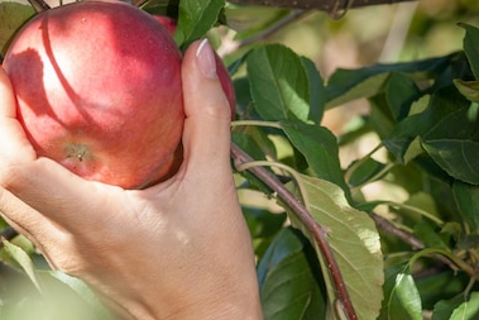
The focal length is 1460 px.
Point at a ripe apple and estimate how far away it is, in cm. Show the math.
Position in the image: (103, 90)
Opposite edges: (29, 22), (178, 166)
Size in the image = √((178 - 29)² + (166 - 22)²) = 207 px
True size ≈ 7.8 cm
Distance = focal length × true size / size in the image = 1460 × 7.8 / 207 = 55.0 cm
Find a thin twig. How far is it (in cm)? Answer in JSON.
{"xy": [315, 234], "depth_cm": 62.1}
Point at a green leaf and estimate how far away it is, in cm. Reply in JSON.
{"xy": [346, 254], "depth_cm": 62.0}
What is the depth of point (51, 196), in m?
0.54
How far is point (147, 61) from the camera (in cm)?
55.0
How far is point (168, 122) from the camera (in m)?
0.56
